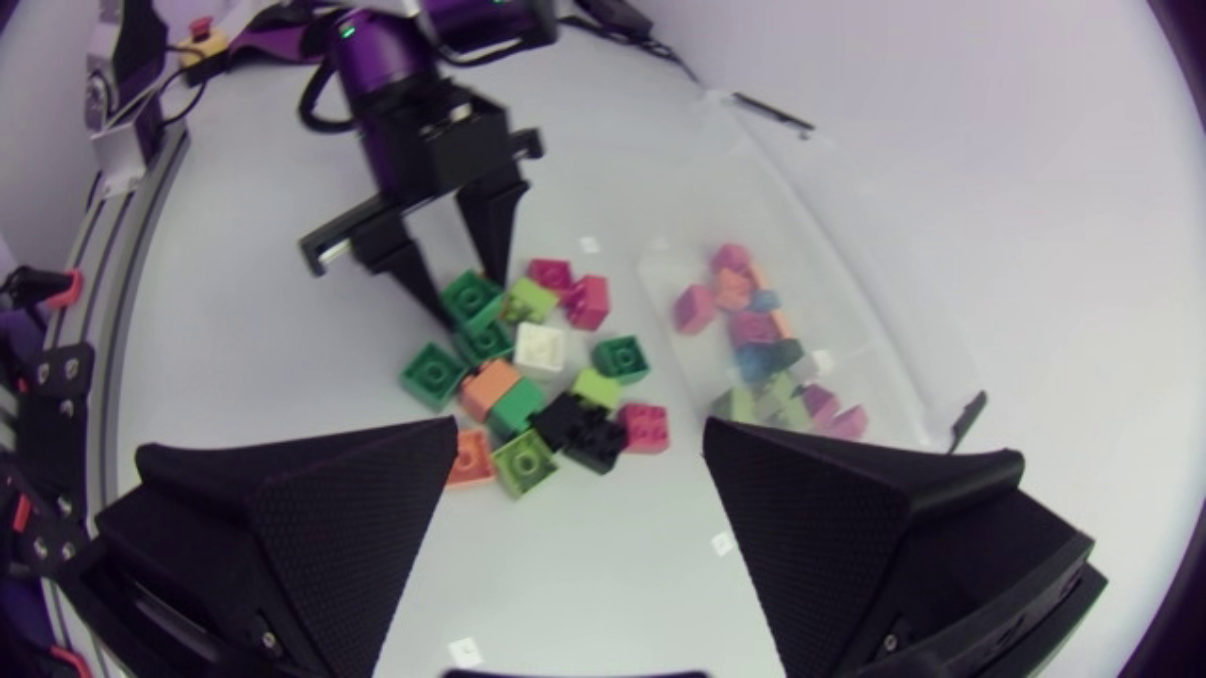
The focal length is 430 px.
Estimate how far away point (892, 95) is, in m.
0.474
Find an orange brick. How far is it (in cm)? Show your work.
Position in the image: (487, 385)
Opposite edges: (466, 409), (506, 362)
Apparent size = √((506 − 466)² + (409 − 362)²) = 62 px
Actual size ≈ 3.9 cm
Distance = focal length × actual size ÷ apparent size = 430 × 3.9 ÷ 62 = 27.0 cm
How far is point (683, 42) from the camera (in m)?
0.834
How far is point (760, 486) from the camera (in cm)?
7.3
